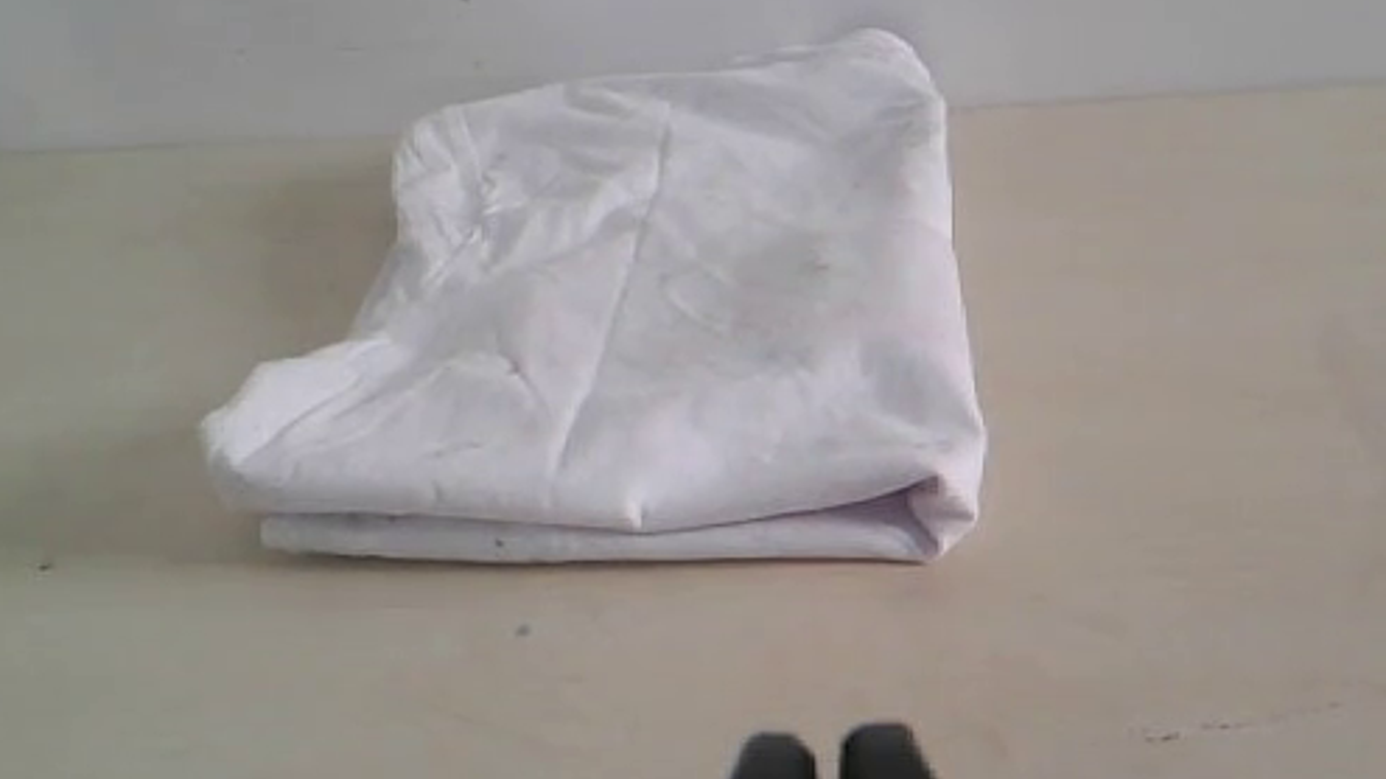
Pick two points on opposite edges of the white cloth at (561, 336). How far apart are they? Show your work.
Actual size ≈ 22.9 cm
Edges: (252, 374), (958, 288)
Apparent size = sqrt((958 - 252)^2 + (374 - 288)^2) = 711 px
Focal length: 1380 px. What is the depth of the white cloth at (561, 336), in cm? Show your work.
Depth = focal length * actual size / apparent size = 1380 * 22.9 / 711 = 44.4 cm
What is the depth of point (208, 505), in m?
0.458
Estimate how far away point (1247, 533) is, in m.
0.397
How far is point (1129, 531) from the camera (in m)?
0.403
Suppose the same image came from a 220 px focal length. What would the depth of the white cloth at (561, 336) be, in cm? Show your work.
Depth = focal length * actual size / apparent size = 220 * 22.9 / 711 = 7.1 cm
